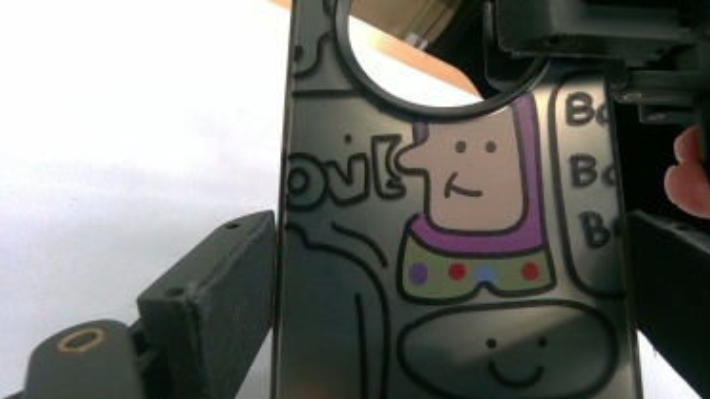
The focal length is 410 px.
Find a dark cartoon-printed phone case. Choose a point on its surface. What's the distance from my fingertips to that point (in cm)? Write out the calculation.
Where the fingertips would meet: pixel (442, 252), depth: about 11.2 cm
Dark cartoon-printed phone case: pixel (453, 348), depth: about 8.3 cm
Forward = object depth - fingertip depth = 8.3 - 11.2 = -2.9 cm
Right of the fingertips: about -0.1 cm
Down from the fingertips: about 1.7 cm
Straight-line distance = sqrt(forward^2 + right^2 + down^2) = sqrt((-2.9)^2 + (-0.1)^2 + 1.7^2) = 3.4 cm
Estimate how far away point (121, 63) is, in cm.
18.3
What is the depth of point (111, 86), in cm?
17.2
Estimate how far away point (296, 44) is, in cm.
9.9
